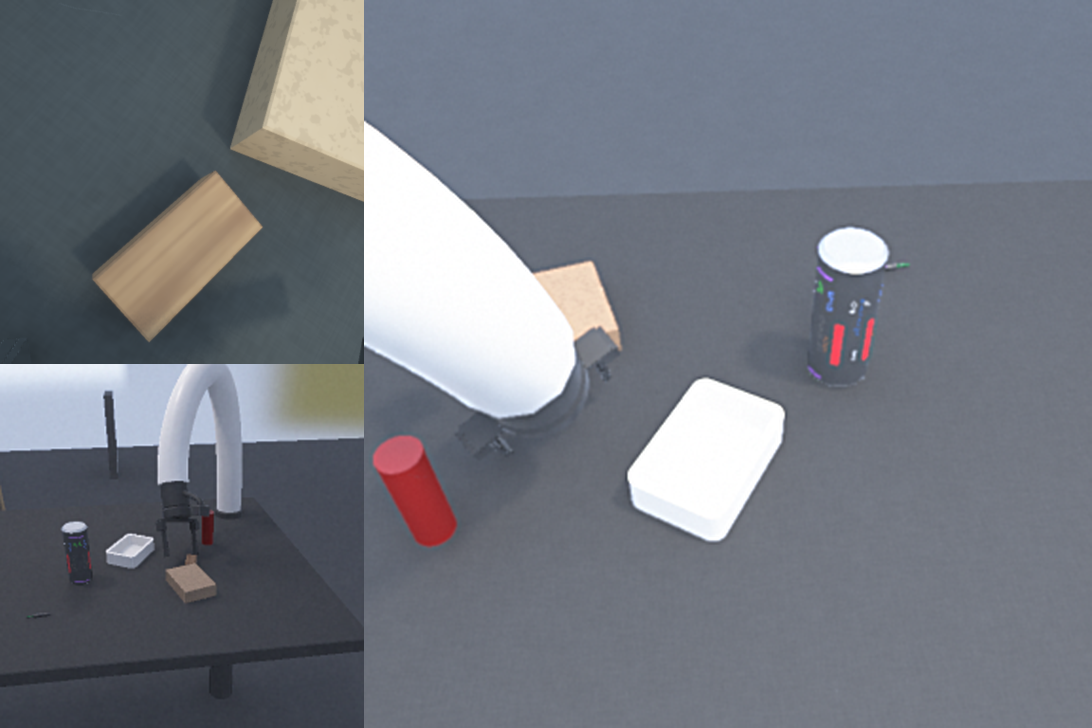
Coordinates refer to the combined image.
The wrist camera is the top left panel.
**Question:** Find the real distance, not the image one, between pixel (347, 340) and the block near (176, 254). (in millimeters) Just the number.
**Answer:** 78

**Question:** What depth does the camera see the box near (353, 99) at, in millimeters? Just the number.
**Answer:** 114

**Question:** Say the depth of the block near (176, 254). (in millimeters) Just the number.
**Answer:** 104

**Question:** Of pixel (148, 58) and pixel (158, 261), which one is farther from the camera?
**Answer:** pixel (148, 58)

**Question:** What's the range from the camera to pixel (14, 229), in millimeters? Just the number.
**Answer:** 112

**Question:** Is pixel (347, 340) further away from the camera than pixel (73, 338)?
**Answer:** yes

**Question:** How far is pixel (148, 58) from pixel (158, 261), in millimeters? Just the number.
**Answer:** 72

